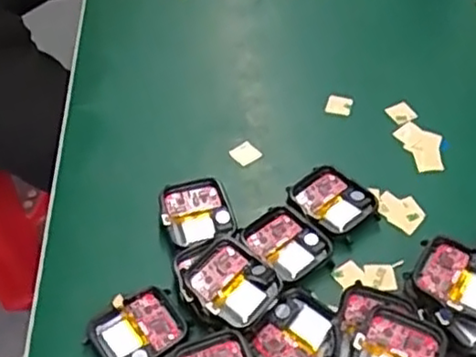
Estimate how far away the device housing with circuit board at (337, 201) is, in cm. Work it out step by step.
Edges: (302, 177), (362, 222)
Actual size: about 4.2 cm
Size in the image = sqrt((362 - 302)^2 + (222 - 177)^2) = 75 px
Focal length: about 680 px
Depth = focal length * actual size / size in the image = 680 * 4.2 / 75 = 38.1 cm
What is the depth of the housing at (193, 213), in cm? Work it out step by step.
Edges: (160, 222), (227, 199)
Actual size: about 3.9 cm
Size in the image = sqrt((227 - 160)^2 + (222 - 199)^2) = 71 px
Depth = focal length * actual size / size in the image = 680 * 3.9 / 71 = 37.4 cm
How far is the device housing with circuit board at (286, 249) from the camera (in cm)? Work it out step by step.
Edges: (259, 217), (315, 268)
Actual size: about 4.0 cm
Size in the image = sqrt((315 - 259)^2 + (268 - 217)^2) = 76 px
Depth = focal length * actual size / size in the image = 680 * 4.0 / 76 = 35.8 cm
